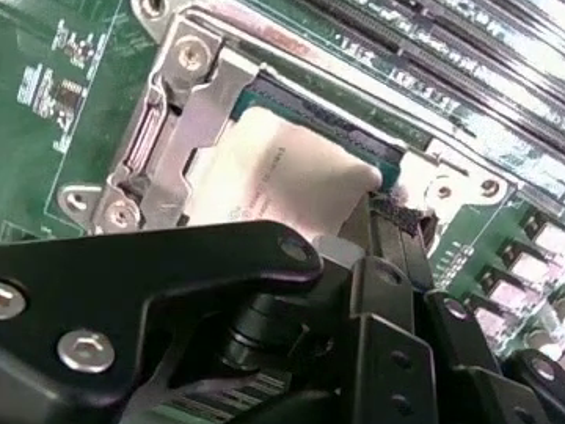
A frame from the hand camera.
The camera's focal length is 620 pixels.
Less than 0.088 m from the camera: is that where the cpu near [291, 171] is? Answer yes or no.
No.

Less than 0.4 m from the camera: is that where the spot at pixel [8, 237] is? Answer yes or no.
Yes.

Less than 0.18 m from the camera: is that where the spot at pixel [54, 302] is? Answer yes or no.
Yes.

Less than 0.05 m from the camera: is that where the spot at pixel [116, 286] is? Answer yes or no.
No.

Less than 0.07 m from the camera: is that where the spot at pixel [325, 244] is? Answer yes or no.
No.

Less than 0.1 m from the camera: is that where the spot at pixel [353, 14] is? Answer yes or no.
No.

